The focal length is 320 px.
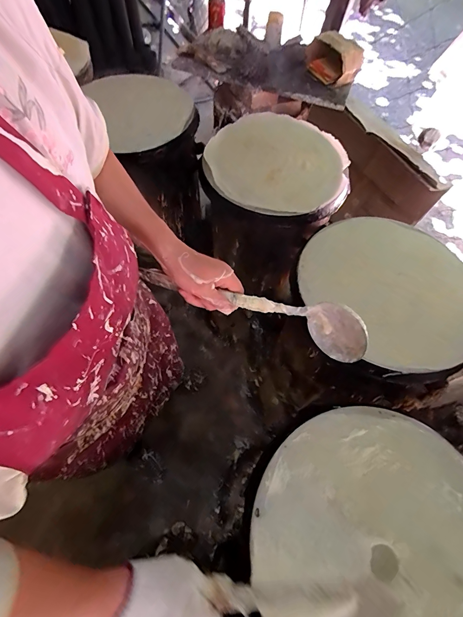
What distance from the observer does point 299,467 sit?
1.682ft

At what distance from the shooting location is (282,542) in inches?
18.12

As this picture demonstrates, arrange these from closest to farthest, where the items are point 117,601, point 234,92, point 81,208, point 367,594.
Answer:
point 81,208
point 117,601
point 367,594
point 234,92

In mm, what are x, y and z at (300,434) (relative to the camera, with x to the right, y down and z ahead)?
(115, 209, 530)

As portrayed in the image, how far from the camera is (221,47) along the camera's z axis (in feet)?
3.69

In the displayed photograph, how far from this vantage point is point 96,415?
1.456 ft

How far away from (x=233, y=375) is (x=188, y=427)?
11.08 inches

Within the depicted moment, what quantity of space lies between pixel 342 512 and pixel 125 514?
3.225 feet

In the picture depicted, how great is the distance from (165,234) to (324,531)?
0.48 m

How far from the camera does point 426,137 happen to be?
1.37m

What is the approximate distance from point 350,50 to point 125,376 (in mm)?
1225

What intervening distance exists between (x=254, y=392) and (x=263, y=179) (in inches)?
34.56

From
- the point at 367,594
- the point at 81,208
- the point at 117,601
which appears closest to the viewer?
the point at 81,208

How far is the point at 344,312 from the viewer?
1.443ft

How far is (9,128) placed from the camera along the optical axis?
0.20 meters

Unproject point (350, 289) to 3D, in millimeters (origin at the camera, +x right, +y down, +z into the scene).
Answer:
(258, -42, 687)

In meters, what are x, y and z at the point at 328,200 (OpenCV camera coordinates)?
(0.244, -0.274, 0.805)

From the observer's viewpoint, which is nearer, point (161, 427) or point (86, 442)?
point (86, 442)

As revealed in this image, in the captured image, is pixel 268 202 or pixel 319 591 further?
pixel 268 202

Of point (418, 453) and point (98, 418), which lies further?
point (418, 453)

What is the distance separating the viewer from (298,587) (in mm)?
430

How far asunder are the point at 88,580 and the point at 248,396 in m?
1.03

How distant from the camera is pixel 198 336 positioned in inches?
58.23
